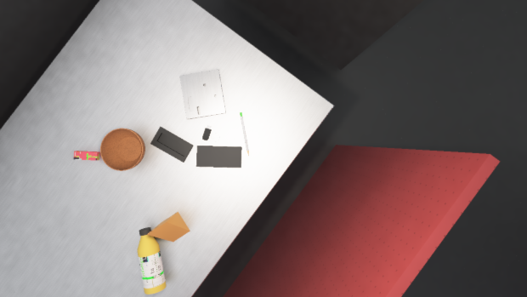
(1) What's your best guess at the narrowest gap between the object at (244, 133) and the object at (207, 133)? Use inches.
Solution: 3
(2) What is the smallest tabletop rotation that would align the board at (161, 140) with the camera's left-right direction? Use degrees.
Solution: 30
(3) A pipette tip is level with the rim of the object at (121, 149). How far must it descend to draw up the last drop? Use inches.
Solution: 2
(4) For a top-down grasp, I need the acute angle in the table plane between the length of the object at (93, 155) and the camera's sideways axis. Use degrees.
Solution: 3
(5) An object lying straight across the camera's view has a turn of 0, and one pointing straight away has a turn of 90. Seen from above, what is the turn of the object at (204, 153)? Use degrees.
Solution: 2
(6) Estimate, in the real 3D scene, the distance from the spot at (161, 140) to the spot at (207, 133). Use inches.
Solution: 5
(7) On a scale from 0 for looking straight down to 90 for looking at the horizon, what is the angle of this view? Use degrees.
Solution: 2
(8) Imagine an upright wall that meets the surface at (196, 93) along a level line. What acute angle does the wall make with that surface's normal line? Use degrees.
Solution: 1
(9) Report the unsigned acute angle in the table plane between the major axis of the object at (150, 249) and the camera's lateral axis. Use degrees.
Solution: 79
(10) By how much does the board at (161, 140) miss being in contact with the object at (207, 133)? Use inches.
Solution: 1
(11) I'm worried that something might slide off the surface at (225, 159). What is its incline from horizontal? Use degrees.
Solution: 0
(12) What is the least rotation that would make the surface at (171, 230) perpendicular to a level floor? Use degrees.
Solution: 28
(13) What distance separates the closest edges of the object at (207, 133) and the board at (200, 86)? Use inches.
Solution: 1
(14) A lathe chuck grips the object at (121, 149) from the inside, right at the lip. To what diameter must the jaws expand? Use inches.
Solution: 4
